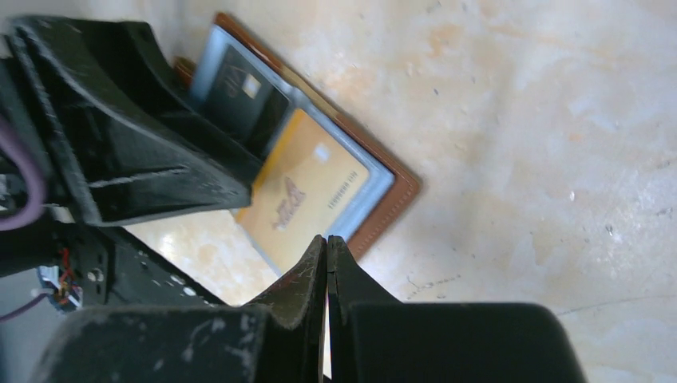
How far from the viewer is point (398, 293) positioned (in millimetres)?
188

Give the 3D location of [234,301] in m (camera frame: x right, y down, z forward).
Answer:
(-0.077, 0.079, 0.254)

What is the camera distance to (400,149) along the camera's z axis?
0.172 m

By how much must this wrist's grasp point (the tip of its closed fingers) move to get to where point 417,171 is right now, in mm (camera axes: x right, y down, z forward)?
(43, -32, 21)

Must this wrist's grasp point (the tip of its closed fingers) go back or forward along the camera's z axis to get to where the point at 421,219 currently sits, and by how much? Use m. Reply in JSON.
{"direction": "forward", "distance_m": 0.025}

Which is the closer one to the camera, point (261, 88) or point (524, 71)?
point (524, 71)

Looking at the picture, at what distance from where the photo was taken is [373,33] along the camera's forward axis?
0.550 ft

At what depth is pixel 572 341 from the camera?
15.1cm

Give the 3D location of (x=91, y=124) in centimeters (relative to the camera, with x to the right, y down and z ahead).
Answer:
(-12.3, -3.5, 17.0)

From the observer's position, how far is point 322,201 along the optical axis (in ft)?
0.614

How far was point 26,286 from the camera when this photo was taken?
0.433 meters

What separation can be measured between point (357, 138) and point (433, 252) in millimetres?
69

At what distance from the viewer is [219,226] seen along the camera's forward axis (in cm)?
24.7

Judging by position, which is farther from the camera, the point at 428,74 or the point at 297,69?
the point at 297,69

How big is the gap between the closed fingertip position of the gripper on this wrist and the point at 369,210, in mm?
37

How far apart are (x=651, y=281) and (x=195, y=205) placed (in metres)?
0.208

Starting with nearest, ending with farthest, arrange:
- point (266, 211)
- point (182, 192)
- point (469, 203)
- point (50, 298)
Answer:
point (469, 203), point (182, 192), point (266, 211), point (50, 298)

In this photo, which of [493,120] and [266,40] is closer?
[493,120]

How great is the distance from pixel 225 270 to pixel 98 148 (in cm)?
11.8

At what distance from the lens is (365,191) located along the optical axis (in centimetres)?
17.6

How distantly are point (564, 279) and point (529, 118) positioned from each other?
71mm

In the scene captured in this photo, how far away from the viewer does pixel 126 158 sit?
6.98 inches

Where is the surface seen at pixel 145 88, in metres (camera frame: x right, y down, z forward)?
(-0.112, -0.062, 0.199)

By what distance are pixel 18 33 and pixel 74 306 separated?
0.339 meters

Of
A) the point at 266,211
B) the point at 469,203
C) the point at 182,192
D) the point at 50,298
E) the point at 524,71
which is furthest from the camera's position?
the point at 50,298

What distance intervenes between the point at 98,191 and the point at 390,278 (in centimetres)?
16.0

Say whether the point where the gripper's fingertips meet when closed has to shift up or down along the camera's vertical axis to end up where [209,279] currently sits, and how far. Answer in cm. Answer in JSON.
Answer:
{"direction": "down", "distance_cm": 4.5}
